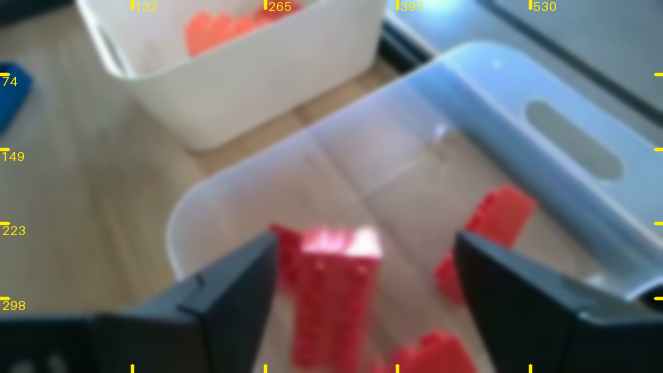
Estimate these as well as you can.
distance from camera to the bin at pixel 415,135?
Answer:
253 mm
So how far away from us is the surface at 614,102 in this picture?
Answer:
1356 mm
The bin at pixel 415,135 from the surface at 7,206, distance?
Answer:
298 mm
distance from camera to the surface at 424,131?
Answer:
253 mm
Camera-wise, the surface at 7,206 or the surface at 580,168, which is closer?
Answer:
The surface at 580,168
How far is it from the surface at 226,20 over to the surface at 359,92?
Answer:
115 mm
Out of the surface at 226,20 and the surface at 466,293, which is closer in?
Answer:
The surface at 466,293
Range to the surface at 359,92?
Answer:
281 mm
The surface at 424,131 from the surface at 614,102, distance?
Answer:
1563 mm
